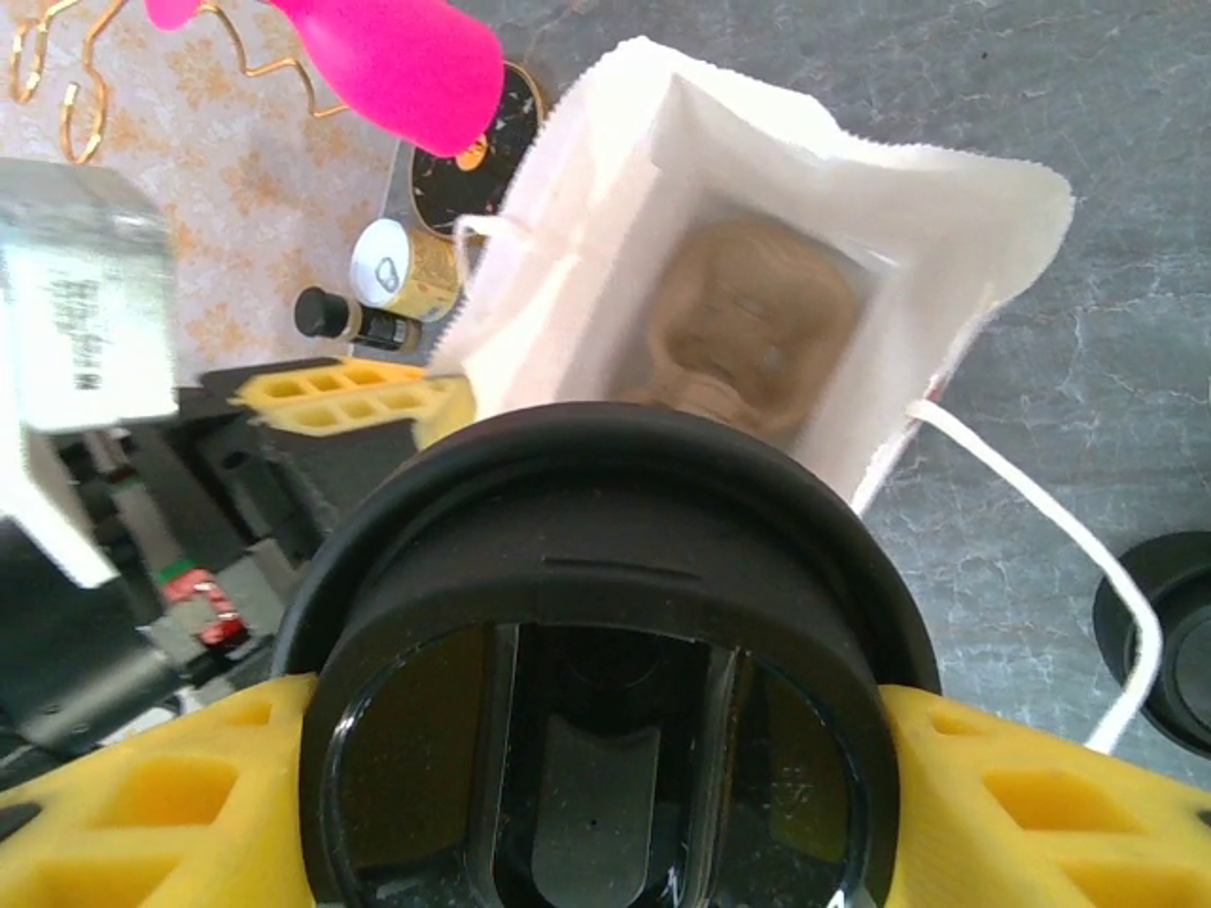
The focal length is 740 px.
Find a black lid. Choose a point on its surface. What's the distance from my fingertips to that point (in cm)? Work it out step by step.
Where the fingertips would meet: pixel (616, 726), depth ≈ 9.3 cm
Black lid: pixel (322, 313), depth ≈ 59.2 cm
Ahead = object depth - fingertip depth = 59.2 - 9.3 = 49.9 cm
Right of the fingertips ≈ -23.4 cm
Down from the fingertips ≈ -14.4 cm
Distance = √(ahead² + right² + down²) = √(49.9² + (-23.4)² + (-14.4)²) = 57.0 cm
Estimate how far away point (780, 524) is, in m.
0.088
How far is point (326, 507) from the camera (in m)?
0.176
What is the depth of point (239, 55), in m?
0.654
